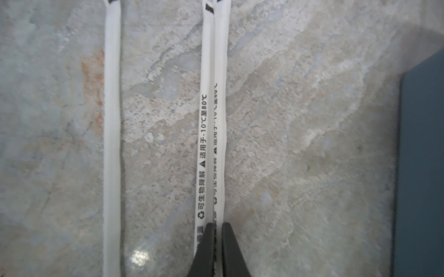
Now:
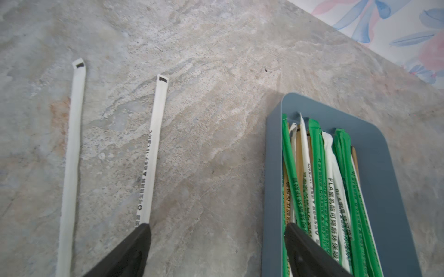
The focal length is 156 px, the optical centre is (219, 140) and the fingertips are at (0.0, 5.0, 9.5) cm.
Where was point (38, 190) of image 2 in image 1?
[76, 182]
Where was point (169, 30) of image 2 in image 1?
out of view
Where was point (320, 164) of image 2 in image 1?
out of view
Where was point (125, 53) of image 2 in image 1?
out of view
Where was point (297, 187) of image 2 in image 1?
out of view
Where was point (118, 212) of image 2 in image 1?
[174, 221]
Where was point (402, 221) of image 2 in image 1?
out of view
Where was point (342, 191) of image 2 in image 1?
out of view
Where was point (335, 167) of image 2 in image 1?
out of view
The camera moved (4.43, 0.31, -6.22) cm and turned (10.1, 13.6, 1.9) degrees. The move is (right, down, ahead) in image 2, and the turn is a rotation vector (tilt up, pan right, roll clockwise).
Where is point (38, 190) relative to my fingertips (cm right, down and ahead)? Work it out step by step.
Same point in image 1: (76, 182)
Lens distortion: small
Corrected for the turn = (76, 182) rotated by (-10.1, -13.6, -1.9) degrees = (-30, 242)
Parallax in x = -30 − 38 = -68 px
Pixels from centre = -30 − 219 = -249 px
Depth = (focal length × move right − pixels from centre × move ahead) / parallax = (156 × 4.43 − (-249) × (-6.22)) / (-68) = (691.08 − 1548.78) / (-68) = -857.7 / (-68) = 12.6 cm
Right of the camera ≈ -14.7 cm
Down from the camera ≈ 3.8 cm
From the fingertips = (right, down, depth) − fingertips = (-14.7, 3.8, 12.6) − (0.0, 5.0, 9.5) = (-14.7, -1.2, 3.1) cm
Is that point where the fingertips would close? no
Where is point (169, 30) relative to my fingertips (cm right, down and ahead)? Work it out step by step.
Same point in image 1: out of view, so can't triangulate
Depth by eye ≈ 22.5 cm
Right of the camera ≈ -7.2 cm
Down from the camera ≈ -14.9 cm
From the fingertips = (right, down, depth) − fingertips = (-7.2, -14.9, 22.5) − (0.0, 5.0, 9.5) = (-7.2, -19.9, 13.0) cm
Is that point where the fingertips would close? no
